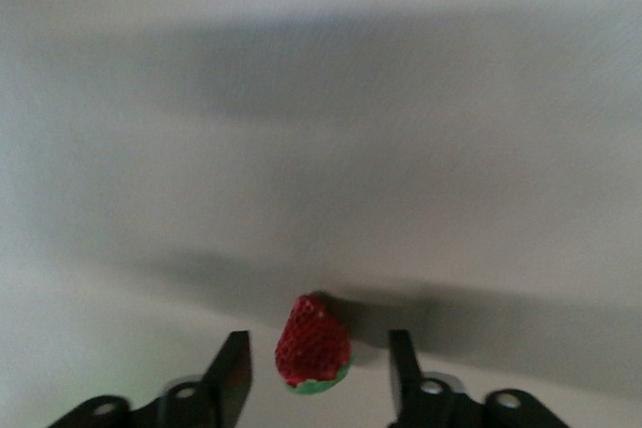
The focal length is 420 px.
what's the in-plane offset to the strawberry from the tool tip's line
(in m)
left by 0.002 metres, then up by 0.003 metres
